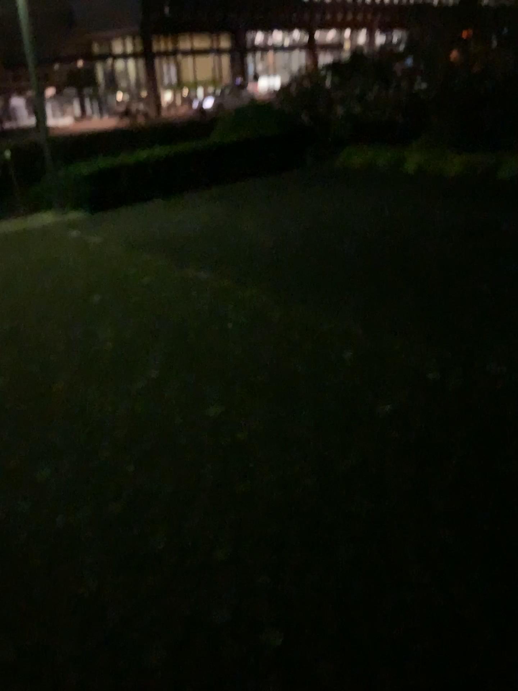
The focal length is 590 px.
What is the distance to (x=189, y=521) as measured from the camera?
2.41 meters

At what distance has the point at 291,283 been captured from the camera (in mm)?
4898

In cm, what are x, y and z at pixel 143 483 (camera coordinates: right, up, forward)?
(-52, -66, 265)

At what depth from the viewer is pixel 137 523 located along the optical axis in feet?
7.95

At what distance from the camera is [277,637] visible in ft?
6.24

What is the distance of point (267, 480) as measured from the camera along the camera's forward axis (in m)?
2.61

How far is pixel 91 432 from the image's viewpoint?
3051 mm

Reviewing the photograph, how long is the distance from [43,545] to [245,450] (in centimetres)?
97

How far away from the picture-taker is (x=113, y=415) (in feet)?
10.4

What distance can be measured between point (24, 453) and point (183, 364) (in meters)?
1.11

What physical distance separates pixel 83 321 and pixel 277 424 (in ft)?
6.93

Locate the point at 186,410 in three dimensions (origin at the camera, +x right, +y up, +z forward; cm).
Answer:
(-39, -39, 318)

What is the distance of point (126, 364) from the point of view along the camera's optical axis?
147 inches

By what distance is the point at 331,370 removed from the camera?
3484 mm

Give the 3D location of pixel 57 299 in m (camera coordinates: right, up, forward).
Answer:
(-1.71, 0.33, 4.98)
